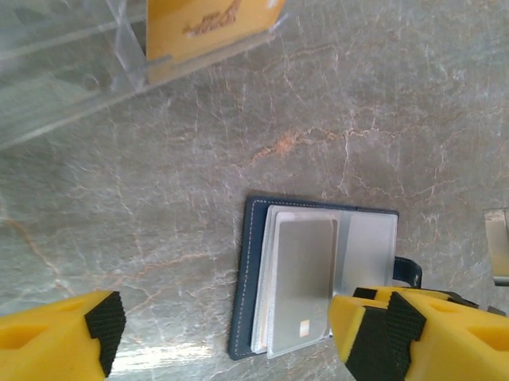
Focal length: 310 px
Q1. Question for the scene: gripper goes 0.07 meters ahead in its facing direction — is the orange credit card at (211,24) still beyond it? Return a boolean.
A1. True

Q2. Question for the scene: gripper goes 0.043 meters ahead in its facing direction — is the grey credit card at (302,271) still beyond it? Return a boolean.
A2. True

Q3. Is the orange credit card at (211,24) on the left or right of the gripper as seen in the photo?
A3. Left

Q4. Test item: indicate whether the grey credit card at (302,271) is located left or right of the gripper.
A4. Right

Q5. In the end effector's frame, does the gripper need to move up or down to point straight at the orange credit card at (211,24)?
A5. Up

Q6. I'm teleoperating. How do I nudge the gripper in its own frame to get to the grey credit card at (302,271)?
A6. Right: 0.033 meters, down: 0.070 meters and forward: 0.100 meters

